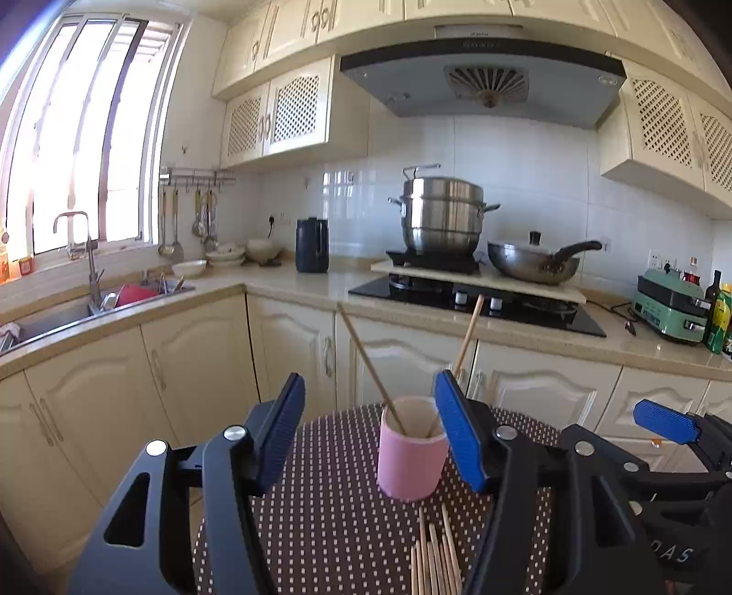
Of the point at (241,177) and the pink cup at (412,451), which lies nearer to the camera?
the pink cup at (412,451)
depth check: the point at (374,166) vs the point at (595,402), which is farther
the point at (374,166)
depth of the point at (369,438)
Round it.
16 inches
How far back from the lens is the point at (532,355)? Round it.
23 inches
